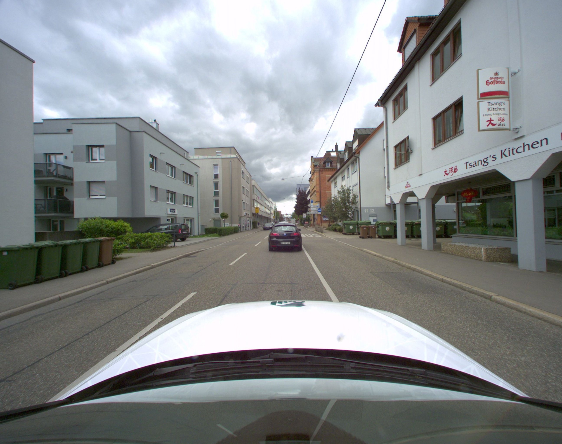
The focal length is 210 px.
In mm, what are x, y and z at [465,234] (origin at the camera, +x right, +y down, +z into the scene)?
(9324, 707, 10861)

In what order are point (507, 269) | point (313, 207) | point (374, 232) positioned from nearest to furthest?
point (507, 269), point (374, 232), point (313, 207)

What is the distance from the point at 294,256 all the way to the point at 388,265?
3590 mm

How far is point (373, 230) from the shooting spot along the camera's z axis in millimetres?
17456

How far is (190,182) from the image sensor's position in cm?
2690

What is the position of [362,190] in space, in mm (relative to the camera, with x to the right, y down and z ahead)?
(8109, -3111, 21981)

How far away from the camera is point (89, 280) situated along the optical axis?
584 centimetres

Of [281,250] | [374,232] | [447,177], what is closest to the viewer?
[447,177]

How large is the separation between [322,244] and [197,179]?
21828 millimetres

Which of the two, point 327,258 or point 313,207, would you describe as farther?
point 313,207

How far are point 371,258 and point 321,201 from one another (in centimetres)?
3317

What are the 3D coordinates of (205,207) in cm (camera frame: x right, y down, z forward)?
(-1260, -211, 3346)

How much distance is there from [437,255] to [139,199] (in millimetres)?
20775

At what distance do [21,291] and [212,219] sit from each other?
1146 inches

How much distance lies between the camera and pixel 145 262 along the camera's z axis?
8233mm

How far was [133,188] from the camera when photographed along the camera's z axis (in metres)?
17.7

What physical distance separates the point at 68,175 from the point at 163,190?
6985 mm

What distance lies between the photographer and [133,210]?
1769 cm

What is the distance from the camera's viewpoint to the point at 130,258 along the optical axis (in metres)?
9.42

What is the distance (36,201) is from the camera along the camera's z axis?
10.1 metres

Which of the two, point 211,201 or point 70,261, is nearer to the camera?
point 70,261

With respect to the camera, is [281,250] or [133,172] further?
[133,172]

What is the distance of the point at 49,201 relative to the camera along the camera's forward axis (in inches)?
634
